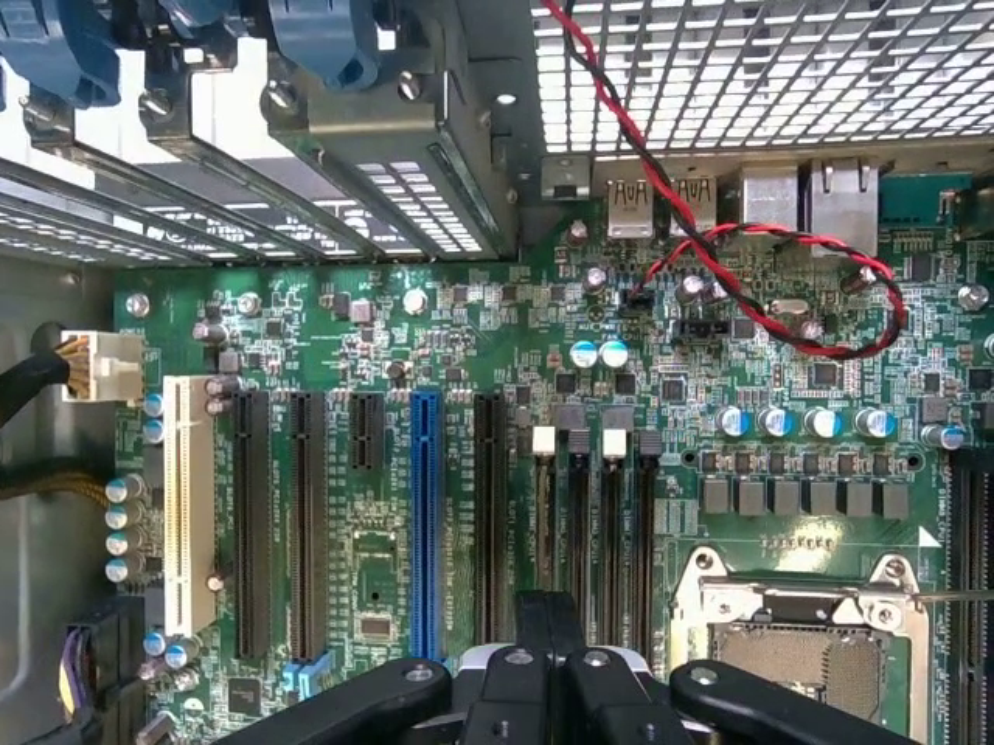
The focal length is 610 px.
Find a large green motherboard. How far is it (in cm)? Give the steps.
Location: (395, 492)
Opposite edges: (215, 464), (951, 464)
Span in the image = 951 − 215 = 736 px
True span ≈ 23.9 cm
Distance from the camera = focal length × true span ÷ span in the image = 610 × 23.9 ÷ 736 = 19.8 cm
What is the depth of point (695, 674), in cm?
9.2
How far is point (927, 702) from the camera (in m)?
0.185
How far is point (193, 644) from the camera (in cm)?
21.3
